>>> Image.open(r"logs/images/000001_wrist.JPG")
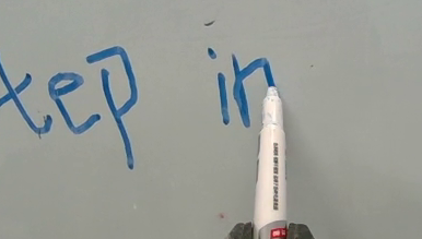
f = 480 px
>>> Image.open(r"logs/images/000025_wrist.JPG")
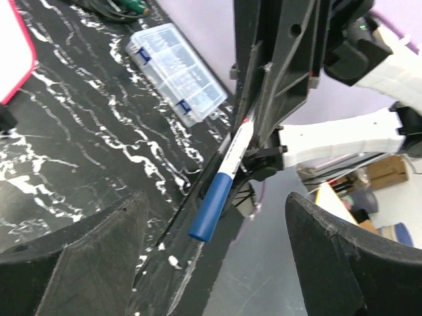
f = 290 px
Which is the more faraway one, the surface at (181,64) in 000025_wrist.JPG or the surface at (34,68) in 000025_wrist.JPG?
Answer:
surface at (181,64) in 000025_wrist.JPG
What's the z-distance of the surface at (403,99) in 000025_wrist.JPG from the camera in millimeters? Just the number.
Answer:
380
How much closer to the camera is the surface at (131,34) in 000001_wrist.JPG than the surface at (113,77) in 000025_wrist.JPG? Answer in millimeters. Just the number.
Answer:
295
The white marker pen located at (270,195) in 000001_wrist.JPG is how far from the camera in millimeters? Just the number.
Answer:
141
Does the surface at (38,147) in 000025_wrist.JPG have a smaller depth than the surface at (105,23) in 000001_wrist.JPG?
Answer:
Nope.
